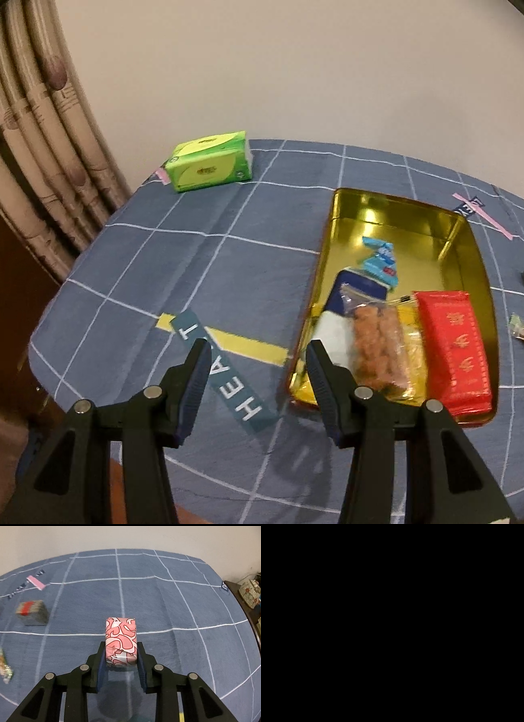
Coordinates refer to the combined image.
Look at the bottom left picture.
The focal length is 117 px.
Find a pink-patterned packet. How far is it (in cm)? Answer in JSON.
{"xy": [121, 641], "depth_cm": 10.8}
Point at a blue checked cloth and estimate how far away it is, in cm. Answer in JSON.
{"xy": [159, 604], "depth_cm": 19.4}
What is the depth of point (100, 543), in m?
0.32
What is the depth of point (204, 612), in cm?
18.4
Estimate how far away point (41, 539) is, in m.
0.27
